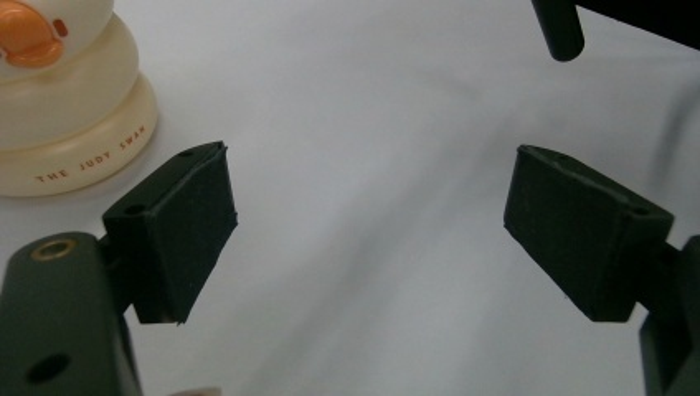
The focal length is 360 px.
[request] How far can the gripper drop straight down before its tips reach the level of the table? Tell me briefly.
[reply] To bring its tips level with the table, the hand must descend 8.3 cm.
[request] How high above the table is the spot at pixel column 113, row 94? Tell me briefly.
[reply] Measured up from the table, the spot at pixel column 113, row 94 is at 4.6 cm.
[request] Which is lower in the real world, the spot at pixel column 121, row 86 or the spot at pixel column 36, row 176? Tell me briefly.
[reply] The one that's lower is the spot at pixel column 36, row 176.
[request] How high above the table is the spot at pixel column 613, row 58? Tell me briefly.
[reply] Measured up from the table, the spot at pixel column 613, row 58 is at 0.0 cm.
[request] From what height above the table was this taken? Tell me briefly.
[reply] The lens's height over the table is 16.6 cm.
